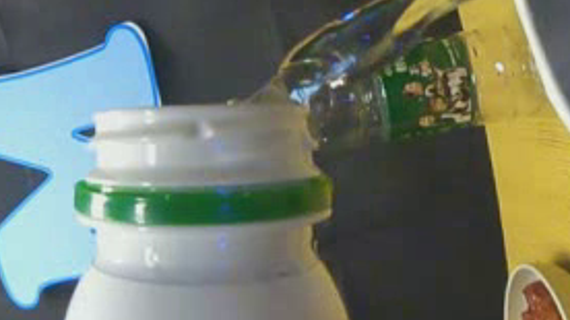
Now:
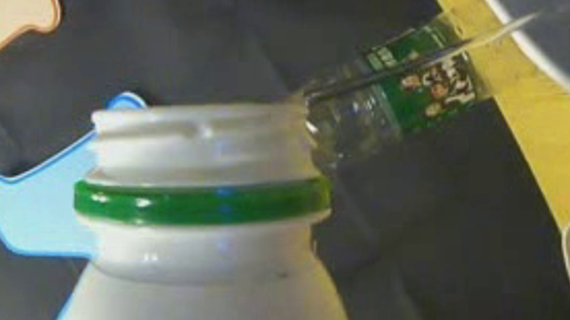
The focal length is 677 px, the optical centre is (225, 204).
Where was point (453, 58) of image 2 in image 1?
[460, 77]
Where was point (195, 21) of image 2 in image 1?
out of view
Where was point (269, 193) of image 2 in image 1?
moved
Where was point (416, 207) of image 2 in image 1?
[375, 201]
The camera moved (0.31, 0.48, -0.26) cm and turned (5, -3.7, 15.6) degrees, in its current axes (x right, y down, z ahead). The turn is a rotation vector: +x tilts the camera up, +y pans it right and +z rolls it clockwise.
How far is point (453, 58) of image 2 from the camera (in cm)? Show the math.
In image 1: (460, 77)
Lens distortion: too large to triangulate
Estimated depth: about 31.6 cm
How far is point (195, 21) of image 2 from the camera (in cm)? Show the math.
In image 1: out of view, so can't triangulate
Estimated depth: about 80.7 cm
